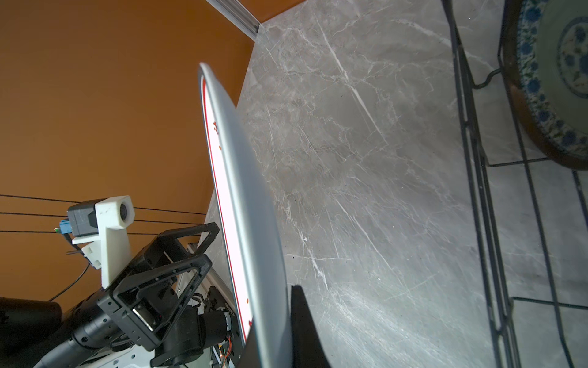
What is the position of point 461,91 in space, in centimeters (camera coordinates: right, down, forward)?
(22.2, -10.3, 26.2)

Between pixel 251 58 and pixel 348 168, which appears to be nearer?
pixel 348 168

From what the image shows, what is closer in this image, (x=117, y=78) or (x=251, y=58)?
(x=117, y=78)

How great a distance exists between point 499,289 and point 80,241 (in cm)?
42.9

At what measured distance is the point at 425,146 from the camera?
278 millimetres

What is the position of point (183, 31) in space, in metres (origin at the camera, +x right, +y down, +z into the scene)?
(-0.292, -0.388, 0.581)

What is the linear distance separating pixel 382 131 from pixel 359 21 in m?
0.221

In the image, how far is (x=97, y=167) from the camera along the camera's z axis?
20.42 inches

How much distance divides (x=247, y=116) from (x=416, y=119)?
1.457ft

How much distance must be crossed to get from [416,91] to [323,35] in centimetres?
25.9

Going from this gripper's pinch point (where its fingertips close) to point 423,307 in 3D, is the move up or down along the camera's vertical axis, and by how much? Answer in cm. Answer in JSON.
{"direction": "down", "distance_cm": 9.4}

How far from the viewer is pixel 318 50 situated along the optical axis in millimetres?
457

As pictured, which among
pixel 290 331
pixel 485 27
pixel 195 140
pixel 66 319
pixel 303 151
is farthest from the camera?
pixel 195 140

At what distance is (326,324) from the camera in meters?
0.325

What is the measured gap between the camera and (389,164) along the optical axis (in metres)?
0.305

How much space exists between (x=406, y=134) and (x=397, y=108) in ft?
0.142

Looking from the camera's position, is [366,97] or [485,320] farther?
[366,97]

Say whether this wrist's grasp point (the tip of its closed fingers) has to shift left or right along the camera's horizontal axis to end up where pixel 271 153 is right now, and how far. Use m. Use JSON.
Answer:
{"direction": "left", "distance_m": 0.035}

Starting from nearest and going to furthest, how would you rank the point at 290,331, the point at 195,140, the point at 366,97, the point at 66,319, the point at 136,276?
the point at 290,331 → the point at 136,276 → the point at 66,319 → the point at 366,97 → the point at 195,140

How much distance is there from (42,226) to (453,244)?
79.6 cm

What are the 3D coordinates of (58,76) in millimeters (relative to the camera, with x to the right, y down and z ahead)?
(-496, -207, 448)

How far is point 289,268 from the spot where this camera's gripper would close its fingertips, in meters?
0.320

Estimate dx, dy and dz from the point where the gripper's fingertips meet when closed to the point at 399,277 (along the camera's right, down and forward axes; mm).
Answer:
(149, 70, 175)

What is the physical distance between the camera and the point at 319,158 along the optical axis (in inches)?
15.65

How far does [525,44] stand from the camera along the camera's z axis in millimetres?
194

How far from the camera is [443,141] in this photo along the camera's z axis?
26.5 centimetres

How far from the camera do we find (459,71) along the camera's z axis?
26.8 centimetres
